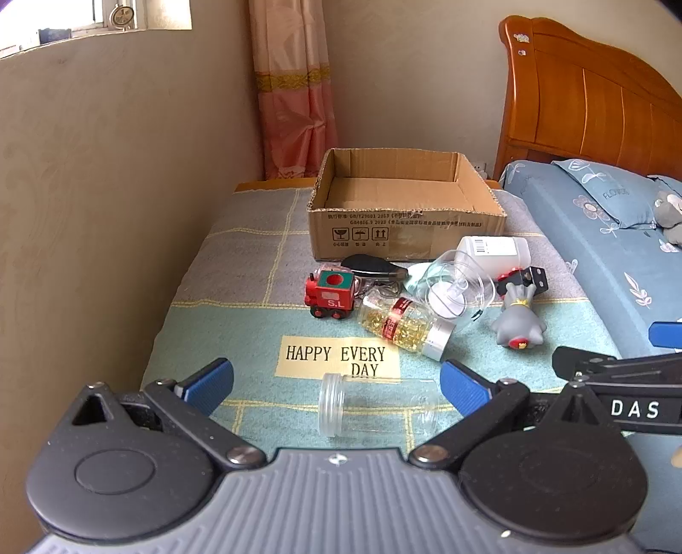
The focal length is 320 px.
How far away from the viewer does the spot at x=460, y=290 sit in inches? Round it. Reply in plain English.
From the lens, the spot at x=460, y=290 is about 14 in away.
Am I right that the spot at x=433, y=197 is closer to the camera than the blanket-covered tabletop seen at x=239, y=273, or not?
No.
Which is at a greater distance from the camera, the spot at x=247, y=92 or the spot at x=255, y=494? Reply in plain English.
Between the spot at x=247, y=92 and the spot at x=255, y=494, the one lying at greater depth is the spot at x=247, y=92.
At what distance from the camera does the spot at x=131, y=252 appear in inches? Round it. Reply in plain English.
The camera is separated from the spot at x=131, y=252 by 14 in.
Looking at this photo, what's the depth of the spot at x=475, y=82 in inches? Round it. Reply in plain English.
The z-distance from the camera to the spot at x=475, y=82 is 39 in.
What depth would a depth sensor at the camera report for the spot at x=602, y=279 in inches? Round it. Reply in plain English.
The distance from the camera to the spot at x=602, y=279 comes out to 22 in.
How far are the blanket-covered tabletop seen at x=239, y=273 and the spot at x=433, y=197 from each other in inches? Round it. Reply in plain English.
The 3D distance between the blanket-covered tabletop seen at x=239, y=273 and the spot at x=433, y=197 comes to 14 in.
